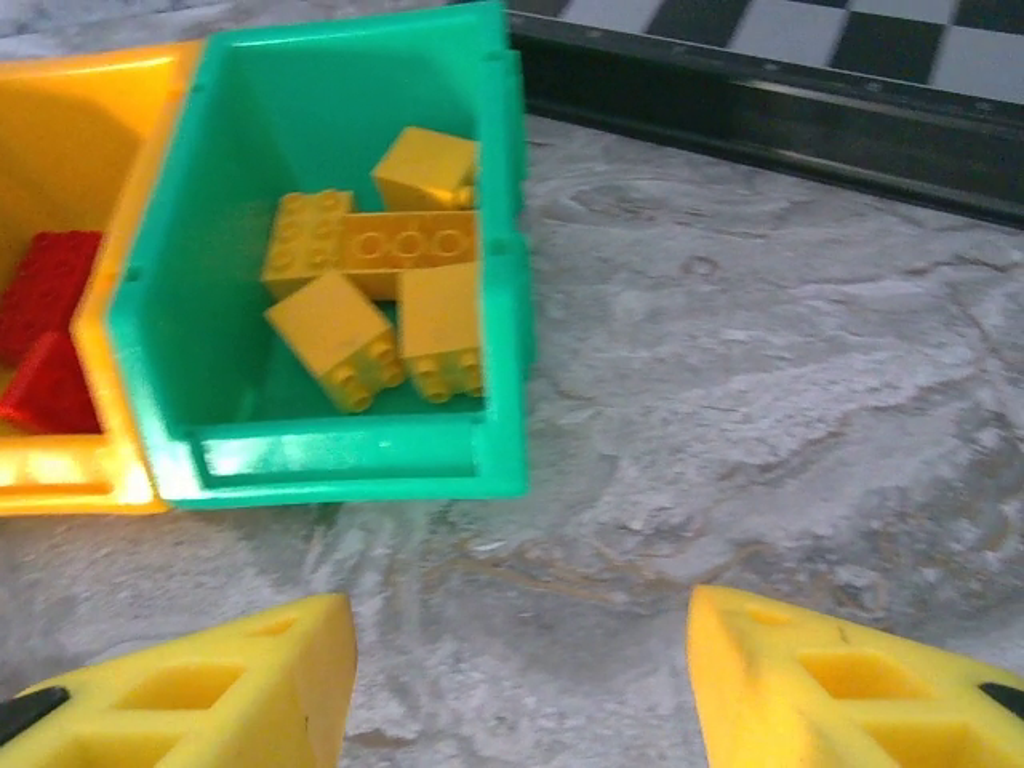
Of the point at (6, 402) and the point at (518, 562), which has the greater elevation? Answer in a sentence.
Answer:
The point at (6, 402) is higher.
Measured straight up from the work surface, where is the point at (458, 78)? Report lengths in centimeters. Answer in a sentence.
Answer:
It's 6 centimeters up.
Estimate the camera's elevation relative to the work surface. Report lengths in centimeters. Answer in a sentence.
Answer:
It's 22 centimeters up.
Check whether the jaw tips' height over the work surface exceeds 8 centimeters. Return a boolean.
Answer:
true
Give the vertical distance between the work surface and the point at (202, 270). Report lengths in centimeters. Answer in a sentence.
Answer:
It's 6 centimeters up.
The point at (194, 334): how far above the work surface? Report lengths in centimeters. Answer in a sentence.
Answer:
It's 6 centimeters up.
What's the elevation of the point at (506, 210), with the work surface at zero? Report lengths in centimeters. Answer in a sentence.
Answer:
It's 8 centimeters up.
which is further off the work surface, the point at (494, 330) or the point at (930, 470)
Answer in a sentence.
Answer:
The point at (494, 330) is higher.
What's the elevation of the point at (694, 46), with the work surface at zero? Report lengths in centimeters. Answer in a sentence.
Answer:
Its height is 4 centimeters.
